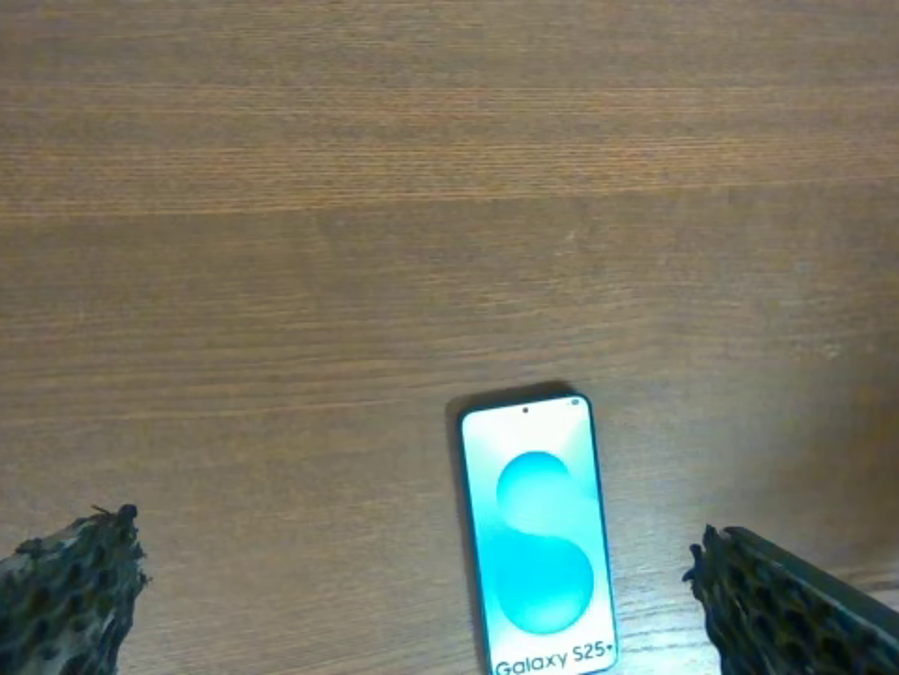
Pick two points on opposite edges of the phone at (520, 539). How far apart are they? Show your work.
Physical size: about 7.4 cm
Edge pixels: (473, 545), (604, 530)
Apparent size = sqrt((604 - 473)^2 + (545 - 530)^2) = 132 px
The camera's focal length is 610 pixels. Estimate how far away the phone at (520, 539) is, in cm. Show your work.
Depth = focal length * physical size / apparent size = 610 * 7.4 / 132 = 34.2 cm
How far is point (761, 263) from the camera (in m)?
0.363
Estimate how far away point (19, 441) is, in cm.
29.5
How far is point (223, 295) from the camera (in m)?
0.311
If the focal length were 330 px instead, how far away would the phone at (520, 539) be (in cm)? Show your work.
Depth = focal length * physical size / apparent size = 330 * 7.4 / 132 = 18.5 cm
